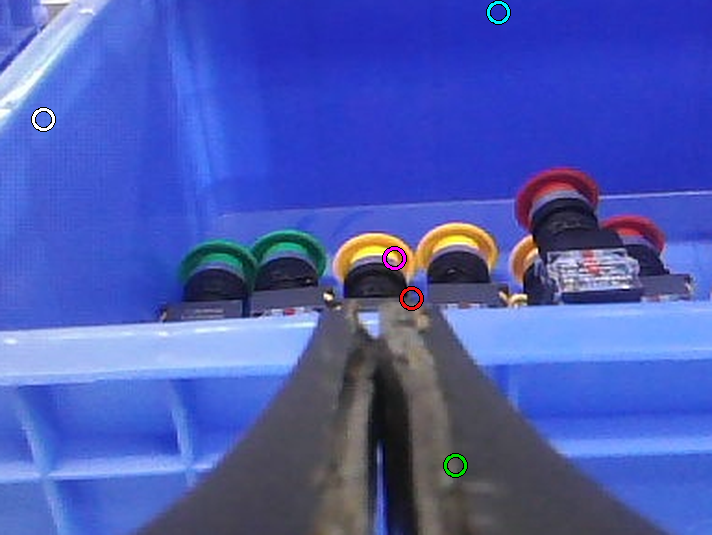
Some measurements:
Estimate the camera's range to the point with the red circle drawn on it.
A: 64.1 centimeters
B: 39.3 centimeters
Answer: B
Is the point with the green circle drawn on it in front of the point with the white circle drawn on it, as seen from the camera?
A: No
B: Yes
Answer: B
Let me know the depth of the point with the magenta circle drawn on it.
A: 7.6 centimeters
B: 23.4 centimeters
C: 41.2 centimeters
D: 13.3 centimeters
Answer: C
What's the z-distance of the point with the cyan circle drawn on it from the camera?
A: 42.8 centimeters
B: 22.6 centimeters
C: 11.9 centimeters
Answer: A
